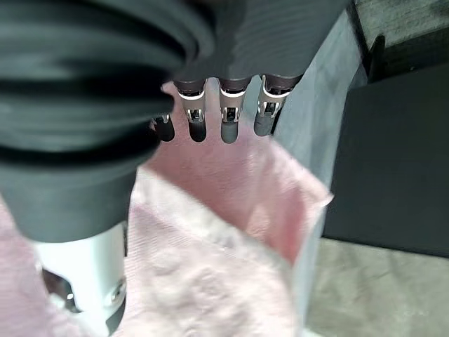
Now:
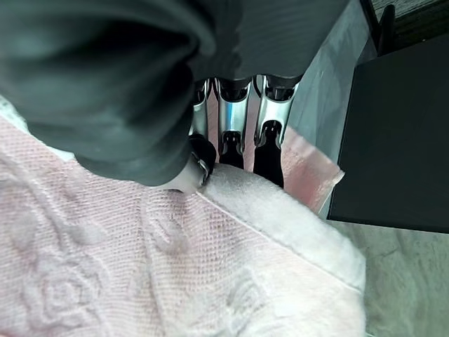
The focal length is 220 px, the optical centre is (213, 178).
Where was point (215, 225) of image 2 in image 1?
moved
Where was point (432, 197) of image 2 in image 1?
[423, 220]
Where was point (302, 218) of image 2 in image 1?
moved
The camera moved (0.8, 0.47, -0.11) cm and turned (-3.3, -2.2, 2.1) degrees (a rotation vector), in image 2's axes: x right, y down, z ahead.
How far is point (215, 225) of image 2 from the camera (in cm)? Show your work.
In image 1: it moved, so can't triangulate
Estimated depth ≈ 10.1 cm
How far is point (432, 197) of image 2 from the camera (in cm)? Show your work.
In image 1: (423, 220)
Lens distortion: small
With the camera's turn undone = (423, 220) rotated by (3.3, 2.2, -2.1) degrees = (439, 200)
Disparity in x = 439 - 432 = 7 px, too small to triangulate
Estimated depth ≈ 29.1 cm
